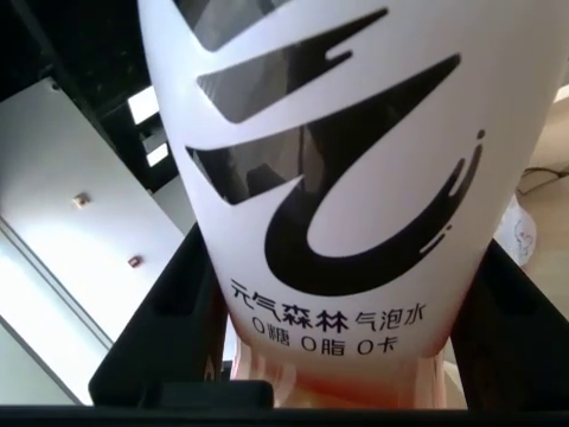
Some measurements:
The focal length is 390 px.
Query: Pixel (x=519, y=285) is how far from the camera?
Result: Roughly 8.3 cm.
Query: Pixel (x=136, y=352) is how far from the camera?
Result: Roughly 7.2 cm.
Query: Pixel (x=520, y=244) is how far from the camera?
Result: Roughly 55.0 cm.
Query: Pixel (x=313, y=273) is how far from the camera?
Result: Roughly 6.8 cm.
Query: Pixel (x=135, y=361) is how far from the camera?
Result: Roughly 7.1 cm.
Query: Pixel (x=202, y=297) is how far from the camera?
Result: Roughly 8.5 cm.
